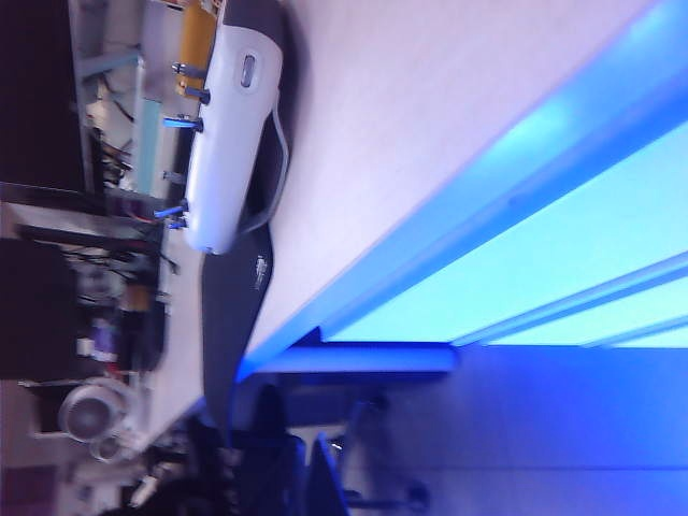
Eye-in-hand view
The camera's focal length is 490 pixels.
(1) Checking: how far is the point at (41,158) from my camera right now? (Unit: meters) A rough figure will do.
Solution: 0.81
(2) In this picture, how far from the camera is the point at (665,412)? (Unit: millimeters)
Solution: 824
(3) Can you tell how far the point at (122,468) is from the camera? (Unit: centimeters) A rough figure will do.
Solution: 491
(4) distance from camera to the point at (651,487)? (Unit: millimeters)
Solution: 833
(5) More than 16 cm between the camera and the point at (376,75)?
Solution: yes
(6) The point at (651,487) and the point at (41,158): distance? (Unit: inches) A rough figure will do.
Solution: 46
